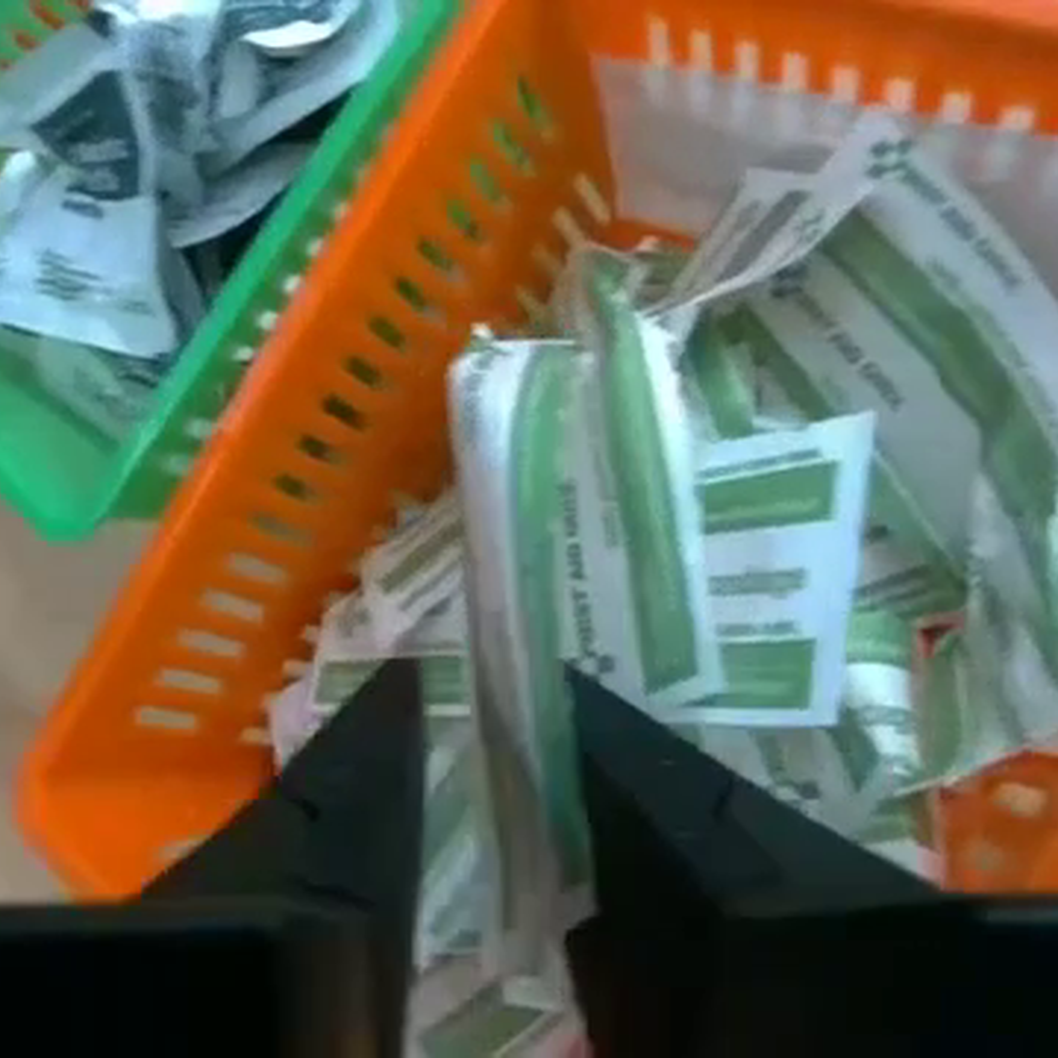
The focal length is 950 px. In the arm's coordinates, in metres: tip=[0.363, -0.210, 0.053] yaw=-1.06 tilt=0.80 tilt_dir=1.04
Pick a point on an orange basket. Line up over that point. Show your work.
Orange basket: pixel (145, 765)
Spot straight below the gripper: (624, 733)
Gap right in the image ≈ -0.065 m
Gap up in the image ≈ -0.006 m
Image right, in the arm's axes = (cos(yaw), sin(yaw)) = (cos(-1.06), sin(-1.06)) = (0.489, -0.872)
Image up, in the arm's axes = (-sin(yaw), cos(yaw)) = (0.872, 0.489)
Move = gap right · image right + gap up · image up = -0.065 · (0.489, -0.872) + (-0.006) · (0.872, 0.489) = (-0.037, 0.054) m
Goal = tip + move = (0.363, -0.210) + (-0.037, 0.054) = (0.326, -0.156) m
Length of the move = √((-0.037)² + 0.054²) = 0.065 m
Lined up already (within 0.02 m)? 0.065 ≥ 0.02, so no
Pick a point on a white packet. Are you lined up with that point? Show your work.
White packet: pixel (783, 480)
Spot straight below the gripper: (624, 733)
Gap right in the image ≈ 0.034 m
Gap up in the image ≈ 0.018 m
Image right, in the arm's axes = (cos(yaw), sin(yaw)) = (cos(-1.06), sin(-1.06)) = (0.489, -0.872)
Image up, in the arm's axes = (-sin(yaw), cos(yaw)) = (0.872, 0.489)
Move = gap right · image right + gap up · image up = 0.034 · (0.489, -0.872) + 0.018 · (0.872, 0.489) = (0.032, -0.021) m
Goal = tip + move = (0.363, -0.210) + (0.032, -0.021) = (0.395, -0.231) m
Length of the move = √(0.032² + (-0.021)²) = 0.038 m
Lined up (within 0.02 m)? 0.038 ≥ 0.02, so no
